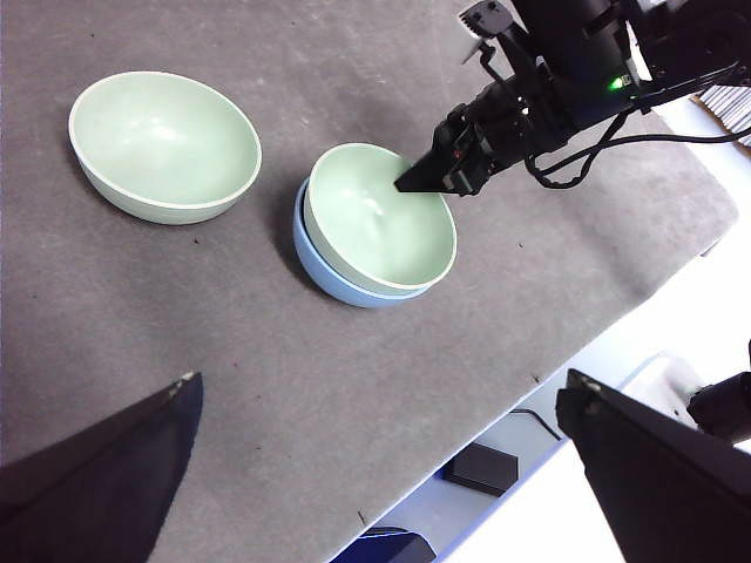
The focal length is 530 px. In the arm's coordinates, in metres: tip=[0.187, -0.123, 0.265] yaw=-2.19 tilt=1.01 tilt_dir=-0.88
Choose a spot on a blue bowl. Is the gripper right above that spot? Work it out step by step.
Blue bowl: at (317, 266)
Going straight down, the gripper lands at: (226, 550)
Gap right in the image ≈ 0.031 m
Gap up in the image ≈ 0.195 m
Image right, in the arm's axes = (cos(yaw), sin(yaw)) = (cos(-2.19), sin(-2.19)) = (-0.580, -0.814)
Image up, in the arm's axes = (-sin(yaw), cos(yaw)) = (0.814, -0.580)
Move = gap right × image right + gap up × image up = 0.031 × (-0.580, -0.814) + 0.195 × (0.814, -0.580) = (0.141, -0.138) m
Target = tip + move = (0.187, -0.123) + (0.141, -0.138) = (0.328, -0.261) m
Distance to move = √(0.141² + (-0.138)²) = 0.197 m
Lined up (within 0.02 m)? 0.197 ≥ 0.02, so no
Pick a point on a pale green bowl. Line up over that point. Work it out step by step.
Pale green bowl: at (166, 147)
Going straight down, the gripper lands at: (226, 550)
Gap right in the image ≈ -0.103 m
Gap up in the image ≈ 0.307 m
Image right, in the arm's axes = (cos(yaw), sin(yaw)) = (cos(-2.19), sin(-2.19)) = (-0.580, -0.814)
Image up, in the arm's axes = (-sin(yaw), cos(yaw)) = (0.814, -0.580)
Move = gap right × image right + gap up × image up = -0.103 × (-0.580, -0.814) + 0.307 × (0.814, -0.580) = (0.310, -0.094) m
Target = tip + move = (0.187, -0.123) + (0.310, -0.094) = (0.497, -0.217) m
Distance to move = √(0.310² + (-0.094)²) = 0.324 m
Lined up before moving (within 0.02 m)? 0.324 ≥ 0.02, so no
